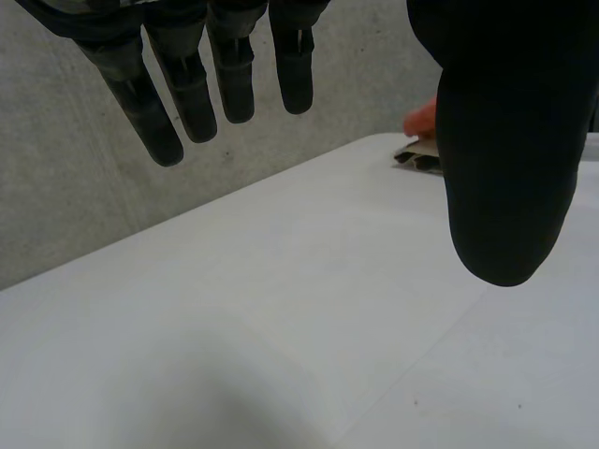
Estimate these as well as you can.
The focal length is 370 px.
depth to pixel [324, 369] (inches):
10.8
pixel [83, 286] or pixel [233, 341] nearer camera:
pixel [233, 341]
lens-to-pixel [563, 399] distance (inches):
8.5
